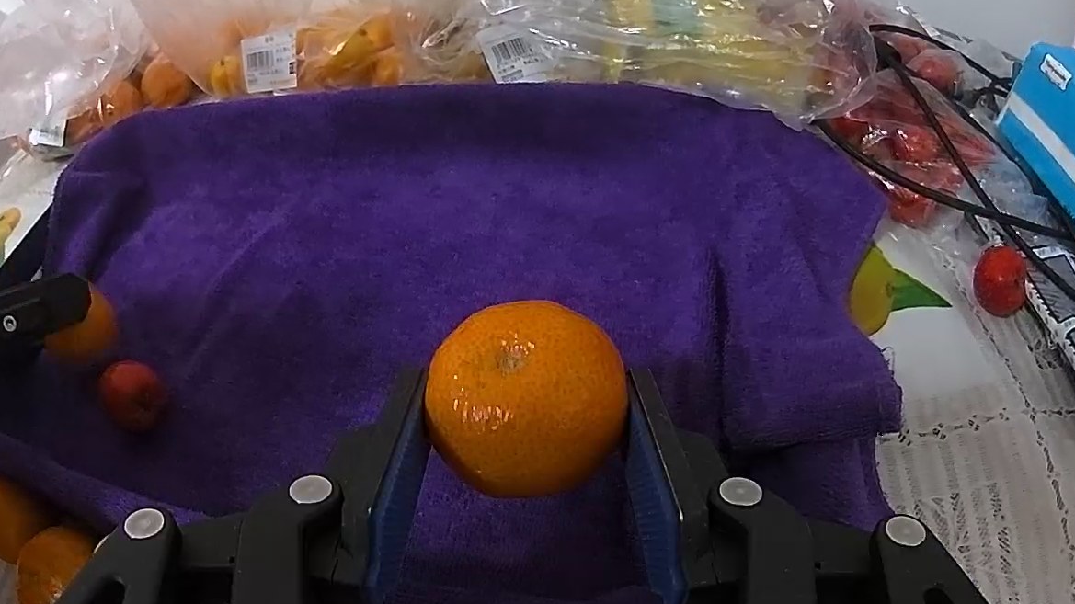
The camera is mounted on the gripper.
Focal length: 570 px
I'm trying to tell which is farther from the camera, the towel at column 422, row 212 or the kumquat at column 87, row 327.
The towel.
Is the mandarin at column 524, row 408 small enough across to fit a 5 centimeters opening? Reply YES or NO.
YES.
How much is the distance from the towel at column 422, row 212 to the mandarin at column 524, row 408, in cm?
Roughly 14.8 centimeters.
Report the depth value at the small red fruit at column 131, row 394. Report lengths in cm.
Roughly 14.9 centimeters.
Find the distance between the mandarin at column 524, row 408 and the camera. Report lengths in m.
Roughly 0.096 meters.
